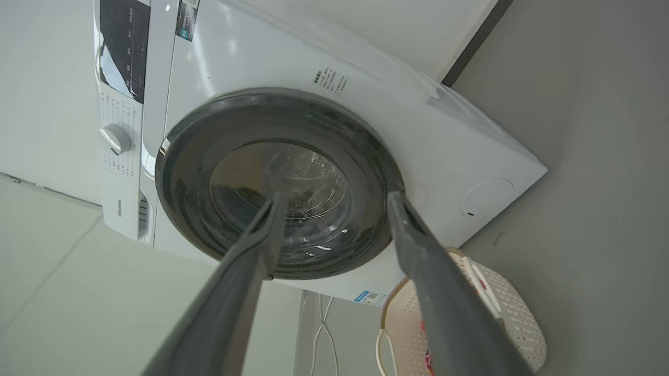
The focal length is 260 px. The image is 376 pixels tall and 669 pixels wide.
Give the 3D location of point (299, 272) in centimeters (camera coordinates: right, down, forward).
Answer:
(-8.3, 22.3, 65.6)

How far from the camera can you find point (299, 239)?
0.654 metres

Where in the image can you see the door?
(180, 178)

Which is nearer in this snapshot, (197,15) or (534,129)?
(197,15)

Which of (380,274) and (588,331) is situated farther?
(380,274)

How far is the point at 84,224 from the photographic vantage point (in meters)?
1.191

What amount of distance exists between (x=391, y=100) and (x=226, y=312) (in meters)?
0.409

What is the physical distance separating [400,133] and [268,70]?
0.238 metres

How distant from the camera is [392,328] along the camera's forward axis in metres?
0.630

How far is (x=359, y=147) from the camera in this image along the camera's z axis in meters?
0.427

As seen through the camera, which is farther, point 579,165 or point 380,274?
point 380,274

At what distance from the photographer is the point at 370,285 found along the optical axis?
754 mm

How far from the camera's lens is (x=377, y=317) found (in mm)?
925

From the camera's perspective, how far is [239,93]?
377 mm

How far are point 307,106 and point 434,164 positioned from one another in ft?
0.878

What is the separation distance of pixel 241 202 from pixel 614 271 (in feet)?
2.303

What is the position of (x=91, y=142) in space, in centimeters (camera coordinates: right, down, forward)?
(-105.2, -18.8, 109.5)

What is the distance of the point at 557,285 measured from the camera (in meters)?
0.452
